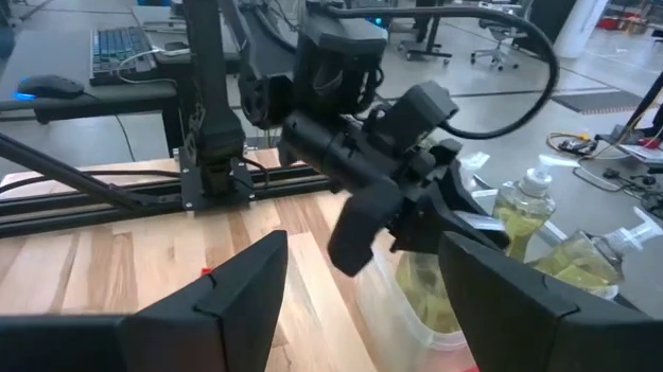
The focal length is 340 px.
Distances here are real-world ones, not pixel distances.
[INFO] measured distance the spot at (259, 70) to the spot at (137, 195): 43.1 cm.
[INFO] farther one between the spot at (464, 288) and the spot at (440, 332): The spot at (440, 332).
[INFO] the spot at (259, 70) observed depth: 30.3 cm.
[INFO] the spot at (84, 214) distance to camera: 58.2 cm.
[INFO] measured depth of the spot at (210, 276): 7.5 cm.
